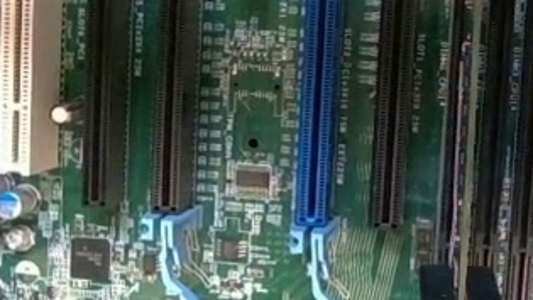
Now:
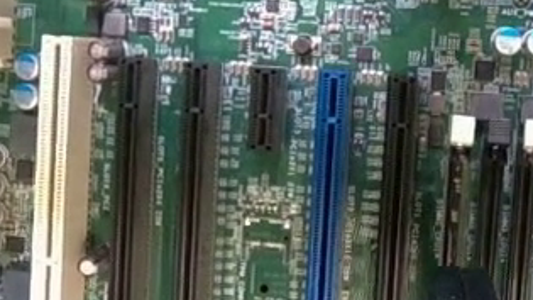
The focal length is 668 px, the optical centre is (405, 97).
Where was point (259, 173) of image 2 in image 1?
[248, 16]
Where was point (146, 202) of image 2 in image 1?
[124, 49]
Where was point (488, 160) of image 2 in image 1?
out of view
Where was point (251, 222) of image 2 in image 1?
[238, 71]
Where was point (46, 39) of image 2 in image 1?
out of view
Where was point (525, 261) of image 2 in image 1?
out of view
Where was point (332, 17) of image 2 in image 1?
out of view
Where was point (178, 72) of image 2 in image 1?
out of view
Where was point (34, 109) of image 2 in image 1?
out of view
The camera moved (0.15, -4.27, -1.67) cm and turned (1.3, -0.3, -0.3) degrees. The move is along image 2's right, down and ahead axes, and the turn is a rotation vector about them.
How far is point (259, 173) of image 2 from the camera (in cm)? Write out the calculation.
Same point in image 1: (248, 16)
Lens distortion: small
Corrected for the turn = (248, 16) rotated by (-1.3, 0.3, 0.3) degrees = (252, 31)
Shift in y = 31 - 173 = -142 px
Pixels from centre = 31 - 97 = -66 px
Depth = (focal length * move down - pixels from centre * move ahead) / shift = (668 * (-4.27) - (-66) * (-1.67)) / (-142) = (-2852.36 - 110.22) / (-142) = -2962.58 / (-142) = 20.9 cm
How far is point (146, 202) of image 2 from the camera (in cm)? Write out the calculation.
Same point in image 1: (124, 49)
Lens distortion: small
Corrected for the turn = (124, 49) rotated by (-1.3, 0.3, 0.3) degrees = (129, 63)
Shift in y = 63 - 202 = -139 px
Pixels from centre = 63 - 97 = -34 px
Depth = (focal length * move down - pixels from centre * move ahead) / shift = (668 * (-4.27) - (-34) * (-1.67)) / (-139) = (-2852.36 - 56.78) / (-139) = -2909.14 / (-139) = 20.9 cm
